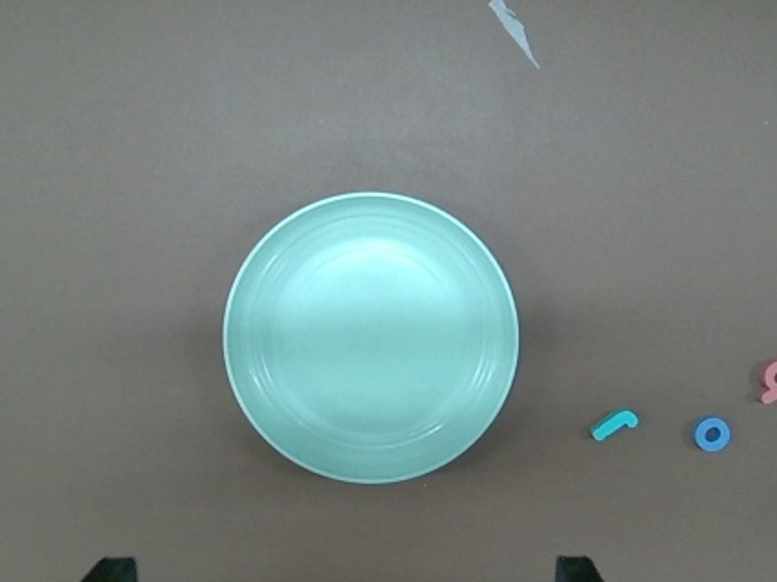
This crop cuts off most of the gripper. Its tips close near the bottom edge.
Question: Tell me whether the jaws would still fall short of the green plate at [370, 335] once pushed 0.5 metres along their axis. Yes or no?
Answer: no

